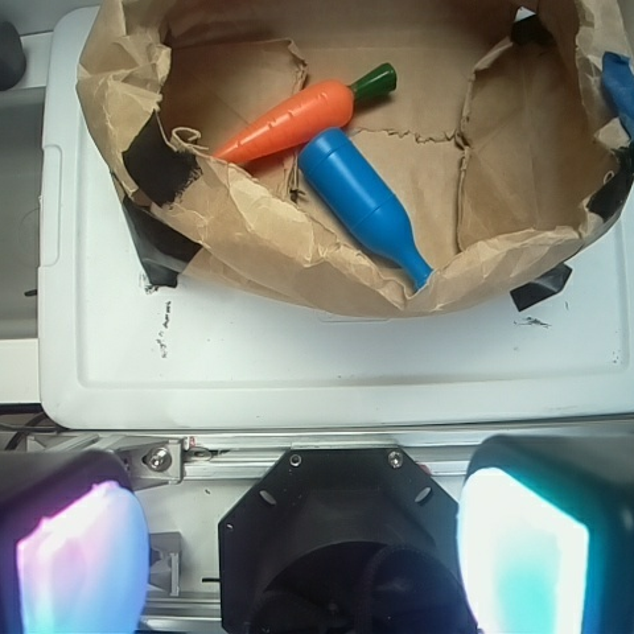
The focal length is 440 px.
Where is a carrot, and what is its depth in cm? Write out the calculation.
Position in the image: (322, 106)
Edges: (295, 94), (314, 136)
Apparent size = √((314 - 295)² + (136 - 94)²) = 46 px
True size ≈ 2.8 cm
Distance = focal length · true size / apparent size = 440 · 2.8 / 46 = 26.8 cm
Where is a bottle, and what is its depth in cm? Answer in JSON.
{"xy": [342, 177], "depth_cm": 24.9}
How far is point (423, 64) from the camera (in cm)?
28.1
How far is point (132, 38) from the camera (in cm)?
18.7
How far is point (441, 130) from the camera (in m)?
0.276
